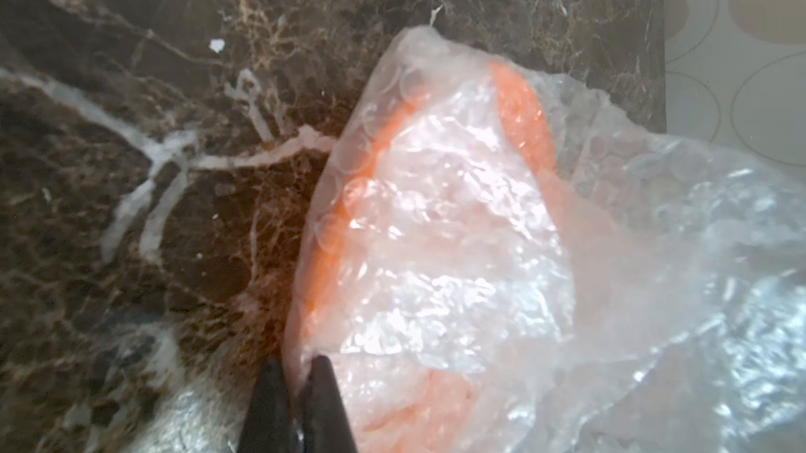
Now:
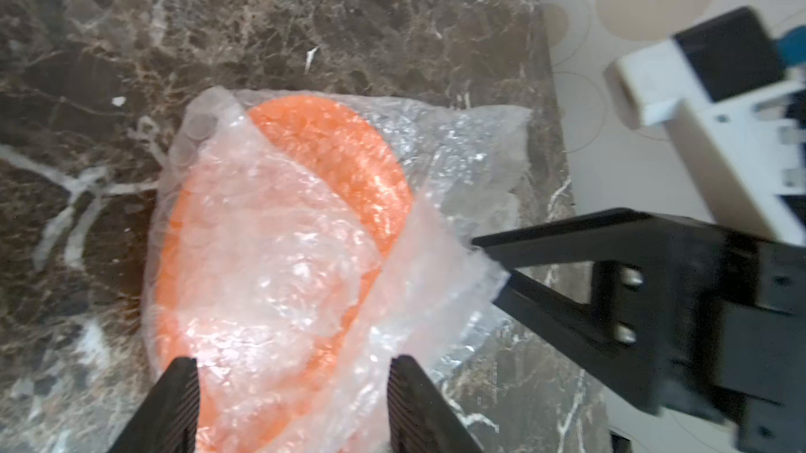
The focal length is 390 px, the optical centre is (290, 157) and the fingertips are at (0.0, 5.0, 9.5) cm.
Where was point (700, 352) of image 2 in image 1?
out of view
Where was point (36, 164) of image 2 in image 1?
[112, 119]
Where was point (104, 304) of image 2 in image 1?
[182, 312]
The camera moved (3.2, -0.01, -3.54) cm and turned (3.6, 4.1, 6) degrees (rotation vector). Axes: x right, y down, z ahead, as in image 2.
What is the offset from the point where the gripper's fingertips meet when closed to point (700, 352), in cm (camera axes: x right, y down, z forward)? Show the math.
Match in image 1: out of view, so can't triangulate
Depth by eye: about 13.8 cm
Right of the camera: about 14.6 cm
Down from the camera: about 6.5 cm
Offset = (right, down, depth) - fingertips = (14.6, 6.5, 13.8) - (0.0, 5.0, 9.5) = (14.6, 1.5, 4.3) cm
Between the fingers? no
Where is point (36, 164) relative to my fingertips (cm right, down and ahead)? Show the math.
Match in image 1: (112, 119)
Lens distortion: small
Corrected for the turn = (112, 119) rotated by (-3.6, -4.1, -6) degrees = (76, 164)
Shift in x = 76 - 36 = 40 px
Pixels from centre = 76 - 290 = -214 px
Depth = (focal length * move right - pixels from centre * move ahead) / shift = (390 * 3.2 - (-214) * (-3.54)) / 40 = (1248 - 757.56) / 40 = 490.44 / 40 = 12.3 cm
Right of the camera = (x - centre x) * depth / focal length = (36 - 290) * 12.3 / 390 = -8.0 cm
Down from the camera = (y - centre y) * depth / focal length = (164 - 157) * 12.3 / 390 = 0.2 cm
Offset = (right, down, depth) - fingertips = (-8.0, 0.2, 12.3) - (0.0, 5.0, 9.5) = (-8.0, -4.8, 2.8) cm
Between the fingers? no
